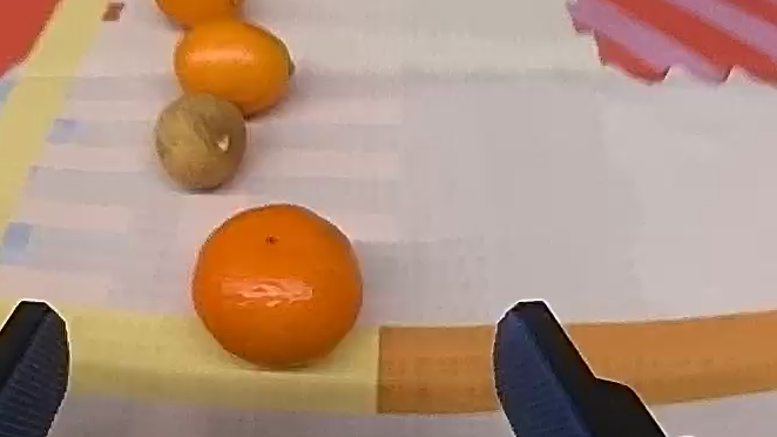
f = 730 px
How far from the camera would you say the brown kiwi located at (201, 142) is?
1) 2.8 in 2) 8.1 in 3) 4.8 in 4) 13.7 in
2

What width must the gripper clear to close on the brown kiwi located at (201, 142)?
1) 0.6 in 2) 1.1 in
2

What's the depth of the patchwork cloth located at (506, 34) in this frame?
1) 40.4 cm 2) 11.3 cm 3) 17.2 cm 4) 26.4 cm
4

